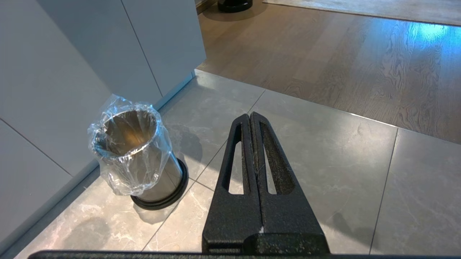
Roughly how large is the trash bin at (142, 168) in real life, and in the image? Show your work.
Physical size ≈ 40.1 cm
Endpoints: (108, 102), (162, 207)
Apparent size = √((162 − 108)² + (207 − 102)²) = 118 px
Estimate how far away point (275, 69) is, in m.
1.278
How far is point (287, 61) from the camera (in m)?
1.316
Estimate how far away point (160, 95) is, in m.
1.043
